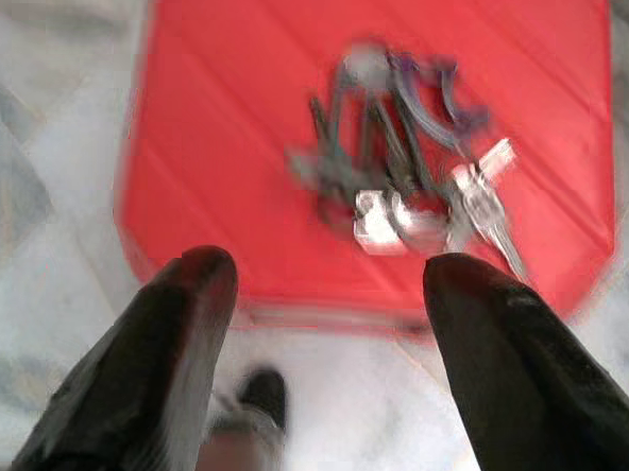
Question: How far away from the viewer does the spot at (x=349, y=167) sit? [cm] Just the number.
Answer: 20.7

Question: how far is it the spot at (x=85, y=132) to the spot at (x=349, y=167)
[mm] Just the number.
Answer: 647

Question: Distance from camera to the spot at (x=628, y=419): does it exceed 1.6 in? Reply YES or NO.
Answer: YES

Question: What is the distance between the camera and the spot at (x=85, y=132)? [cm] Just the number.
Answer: 70.2

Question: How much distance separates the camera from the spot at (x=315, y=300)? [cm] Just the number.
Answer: 20.6

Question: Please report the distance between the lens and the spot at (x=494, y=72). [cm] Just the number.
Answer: 21.8

